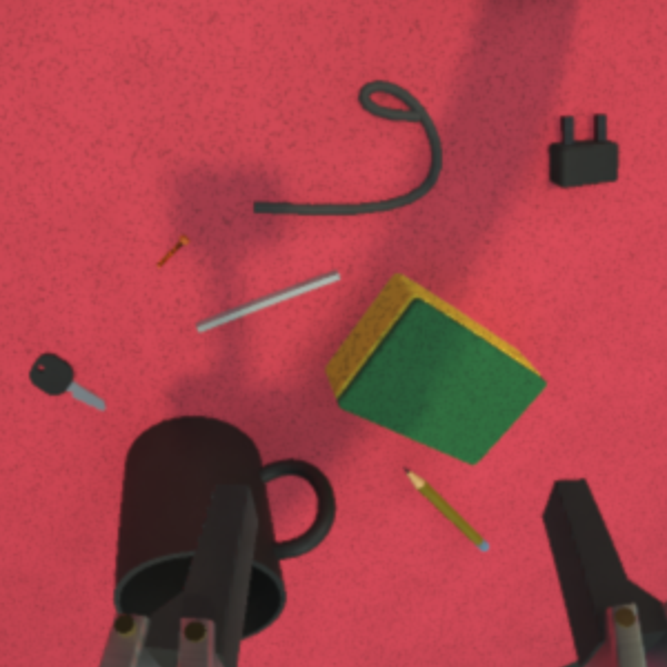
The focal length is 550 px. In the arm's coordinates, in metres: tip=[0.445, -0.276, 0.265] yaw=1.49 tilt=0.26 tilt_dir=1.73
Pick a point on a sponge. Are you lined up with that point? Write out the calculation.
Sponge: pixel (432, 374)
Going straight down, the gripper lands at: (298, 257)
Error right in the picture ≈ 0.060 m
Error up in the picture ≈ -0.056 m
Picture right, in the arm's axes = (cos(yaw), sin(yaw)) = (cos(1.49), sin(1.49)) = (0.081, 0.997)
Picture up, in the arm's axes = (-sin(yaw), cos(yaw)) = (-0.997, 0.081)
Move = error right · picture right + error up · picture up = 0.060 · (0.081, 0.997) + (-0.056) · (-0.997, 0.081) = (0.061, 0.055) m
Goal = tip + move = (0.445, -0.276) + (0.061, 0.055) = (0.506, -0.221) m
Distance to move = √(0.061² + 0.055²) = 0.082 m
Lined up (within 0.02 m)? 0.082 ≥ 0.02, so no
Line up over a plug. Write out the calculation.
Plug: pixel (583, 156)
Going straight down, the gripper lands at: (298, 257)
Error right in the picture ≈ 0.148 m
Error up in the picture ≈ 0.051 m
Picture right, in the arm's axes = (cos(yaw), sin(yaw)) = (cos(1.49), sin(1.49)) = (0.081, 0.997)
Picture up, in the arm's axes = (-sin(yaw), cos(yaw)) = (-0.997, 0.081)
Move = error right · picture right + error up · picture up = 0.148 · (0.081, 0.997) + 0.051 · (-0.997, 0.081) = (-0.039, 0.152) m
Goal = tip + move = (0.445, -0.276) + (-0.039, 0.152) = (0.406, -0.124) m
Distance to move = √((-0.039)² + 0.152²) = 0.157 m
Lined up before moving (within 0.02 m)? 0.157 ≥ 0.02, so no
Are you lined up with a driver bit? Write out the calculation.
Driver bit: pixel (267, 301)
Going straight down, the gripper lands at: (298, 257)
Error right in the picture ≈ -0.017 m
Error up in the picture ≈ -0.019 m
Picture right, in the arm's axes = (cos(yaw), sin(yaw)) = (cos(1.49), sin(1.49)) = (0.081, 0.997)
Picture up, in the arm's axes = (-sin(yaw), cos(yaw)) = (-0.997, 0.081)
Move = error right · picture right + error up · picture up = -0.017 · (0.081, 0.997) + (-0.019) · (-0.997, 0.081) = (0.018, -0.018) m
Goal = tip + move = (0.445, -0.276) + (0.018, -0.018) = (0.463, -0.294) m
Distance to move = √(0.018² + (-0.018)²) = 0.025 m
Lined up (within 0.02 m)? 0.025 ≥ 0.02, so no
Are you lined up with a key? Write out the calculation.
Key: pixel (61, 381)
Going straight down, the gripper lands at: (298, 257)
Error right in the picture ≈ -0.134 m
Error up in the picture ≈ -0.047 m
Picture right, in the arm's axes = (cos(yaw), sin(yaw)) = (cos(1.49), sin(1.49)) = (0.081, 0.997)
Picture up, in the arm's axes = (-sin(yaw), cos(yaw)) = (-0.997, 0.081)
Move = error right · picture right + error up · picture up = -0.134 · (0.081, 0.997) + (-0.047) · (-0.997, 0.081) = (0.036, -0.137) m
Goal = tip + move = (0.445, -0.276) + (0.036, -0.137) = (0.481, -0.413) m
Distance to move = √(0.036² + (-0.137)²) = 0.142 m
Lined up (within 0.02 m)? 0.142 ≥ 0.02, so no
